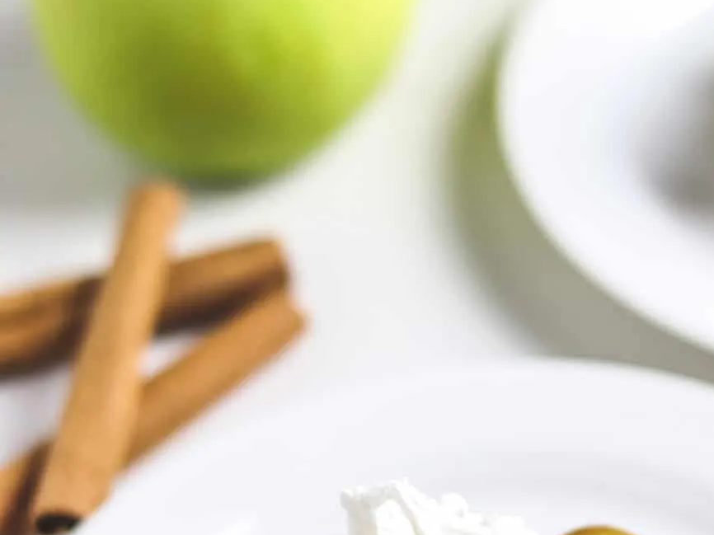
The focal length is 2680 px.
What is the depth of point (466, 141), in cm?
56.6
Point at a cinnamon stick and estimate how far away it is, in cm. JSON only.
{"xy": [109, 367], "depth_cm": 50.2}
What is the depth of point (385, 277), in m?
0.534
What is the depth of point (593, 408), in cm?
47.8
